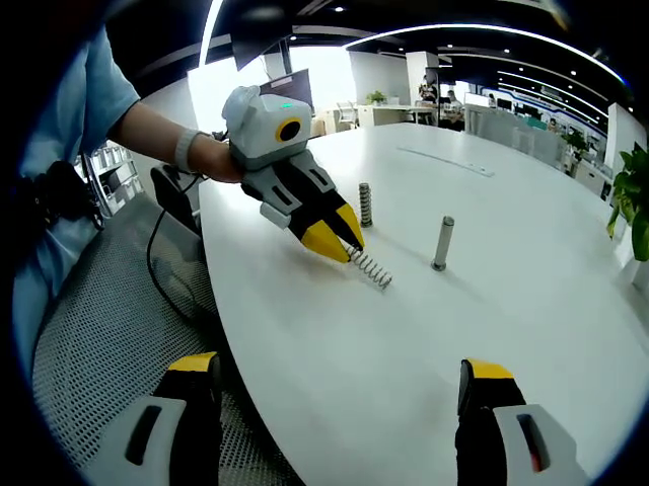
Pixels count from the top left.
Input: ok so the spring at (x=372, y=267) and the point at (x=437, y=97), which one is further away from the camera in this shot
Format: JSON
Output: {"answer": "point at (x=437, y=97)"}
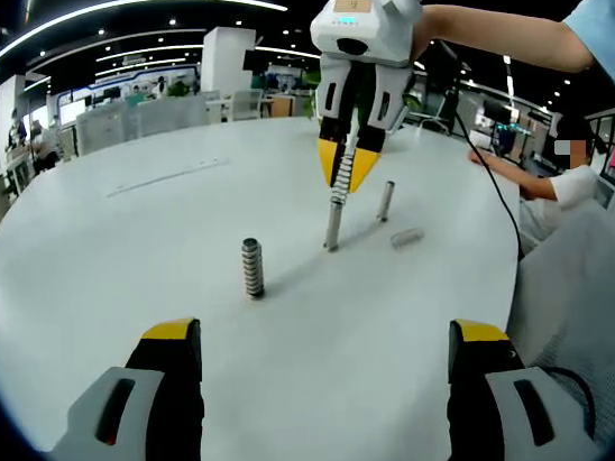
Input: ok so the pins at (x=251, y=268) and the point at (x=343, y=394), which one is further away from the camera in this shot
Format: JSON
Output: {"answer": "pins at (x=251, y=268)"}
